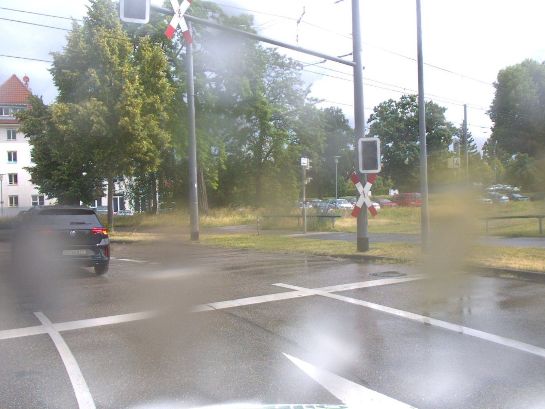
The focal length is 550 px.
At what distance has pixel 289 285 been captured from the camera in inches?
408

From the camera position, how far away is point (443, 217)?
35182mm

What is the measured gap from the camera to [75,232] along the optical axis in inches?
450

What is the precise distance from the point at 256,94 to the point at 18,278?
30.2m

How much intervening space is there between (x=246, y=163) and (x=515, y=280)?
106 feet

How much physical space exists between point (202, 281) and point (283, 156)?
31.4 meters

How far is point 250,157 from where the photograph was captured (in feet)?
140

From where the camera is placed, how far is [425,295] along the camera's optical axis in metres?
8.82

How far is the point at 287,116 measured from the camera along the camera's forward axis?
4278 centimetres

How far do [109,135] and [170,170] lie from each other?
19372 millimetres

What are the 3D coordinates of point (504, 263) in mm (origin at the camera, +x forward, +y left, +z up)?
(11536, -4887, -1189)

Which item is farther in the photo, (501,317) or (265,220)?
(265,220)

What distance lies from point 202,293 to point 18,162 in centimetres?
6901

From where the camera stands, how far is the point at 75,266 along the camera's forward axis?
37.3 ft

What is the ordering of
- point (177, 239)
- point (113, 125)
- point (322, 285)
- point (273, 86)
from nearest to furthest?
1. point (322, 285)
2. point (177, 239)
3. point (113, 125)
4. point (273, 86)

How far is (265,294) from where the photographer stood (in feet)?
31.3

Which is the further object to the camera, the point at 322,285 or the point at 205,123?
the point at 205,123

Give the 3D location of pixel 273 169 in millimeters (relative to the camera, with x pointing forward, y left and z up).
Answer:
(42332, -93, 2561)

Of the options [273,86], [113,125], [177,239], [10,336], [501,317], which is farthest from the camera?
[273,86]

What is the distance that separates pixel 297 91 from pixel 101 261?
34.3m

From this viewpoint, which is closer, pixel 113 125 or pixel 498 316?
pixel 498 316

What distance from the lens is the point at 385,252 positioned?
15314mm

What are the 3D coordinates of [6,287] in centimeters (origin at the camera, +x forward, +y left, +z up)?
(1076, 518, -153)
